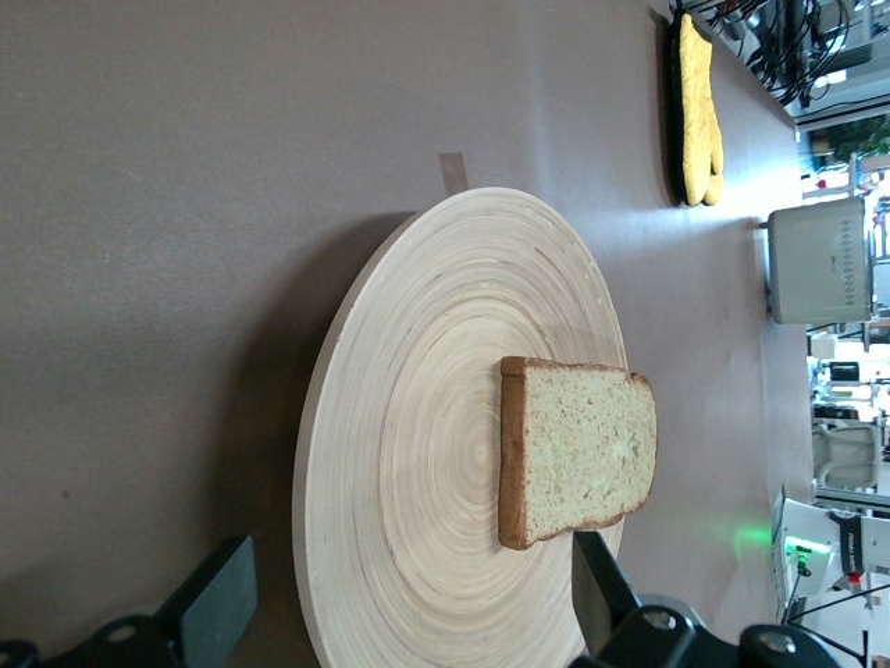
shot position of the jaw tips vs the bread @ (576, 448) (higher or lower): lower
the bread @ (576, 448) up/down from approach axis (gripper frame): down 2.5 centimetres
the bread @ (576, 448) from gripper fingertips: 21.1 centimetres
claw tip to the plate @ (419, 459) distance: 11.4 centimetres
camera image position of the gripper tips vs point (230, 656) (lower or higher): higher
